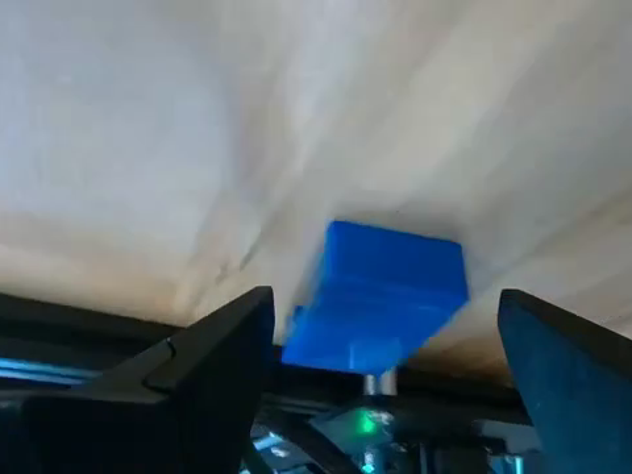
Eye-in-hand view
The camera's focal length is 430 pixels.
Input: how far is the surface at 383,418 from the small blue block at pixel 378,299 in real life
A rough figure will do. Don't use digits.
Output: nine centimetres
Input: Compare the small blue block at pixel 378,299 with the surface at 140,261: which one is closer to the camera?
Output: the small blue block at pixel 378,299
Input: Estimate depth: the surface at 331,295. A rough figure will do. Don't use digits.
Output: ten centimetres
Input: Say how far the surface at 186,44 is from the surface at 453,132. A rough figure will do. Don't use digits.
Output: five centimetres
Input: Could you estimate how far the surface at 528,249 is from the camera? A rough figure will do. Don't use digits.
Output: ten centimetres
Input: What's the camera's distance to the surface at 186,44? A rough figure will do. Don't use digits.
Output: six centimetres
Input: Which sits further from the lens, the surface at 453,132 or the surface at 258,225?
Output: the surface at 258,225
